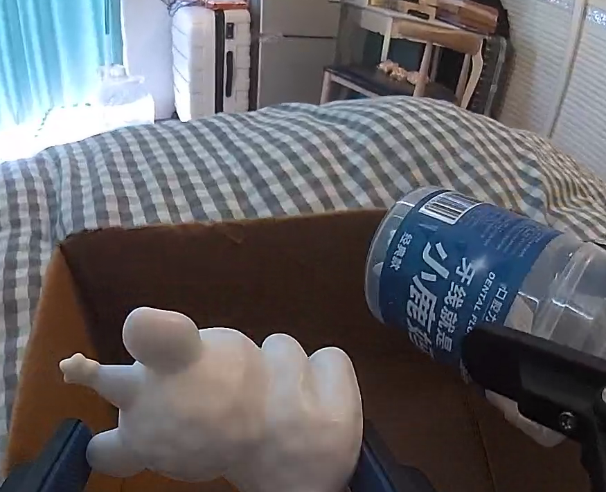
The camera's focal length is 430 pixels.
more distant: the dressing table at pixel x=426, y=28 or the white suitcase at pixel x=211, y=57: The white suitcase.
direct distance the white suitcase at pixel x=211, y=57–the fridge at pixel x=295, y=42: 397mm.
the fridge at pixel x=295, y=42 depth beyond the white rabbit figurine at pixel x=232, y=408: 1714mm.
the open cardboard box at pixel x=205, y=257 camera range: 173mm.
